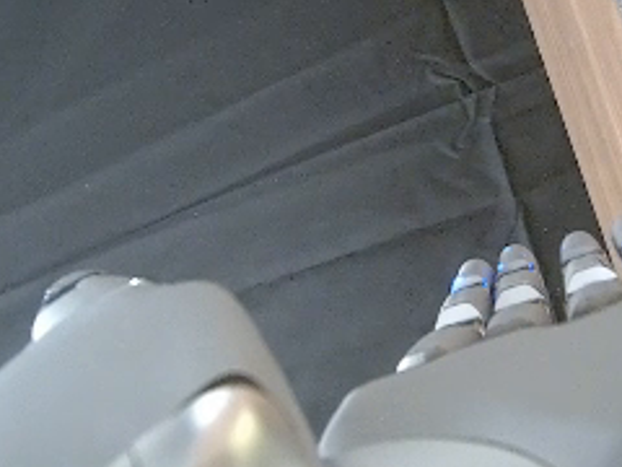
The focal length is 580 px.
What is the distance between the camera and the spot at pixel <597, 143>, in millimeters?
About 440 mm.
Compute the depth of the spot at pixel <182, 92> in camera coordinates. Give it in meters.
The spot at pixel <182, 92> sits about 0.671 m away.
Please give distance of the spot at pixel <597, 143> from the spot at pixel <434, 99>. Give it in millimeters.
About 186 mm apart.
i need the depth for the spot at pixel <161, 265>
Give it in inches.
25.8 in, roughly.
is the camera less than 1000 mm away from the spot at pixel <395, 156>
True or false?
True
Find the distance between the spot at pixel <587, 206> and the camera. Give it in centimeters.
The camera is 52.2 cm from the spot at pixel <587, 206>.
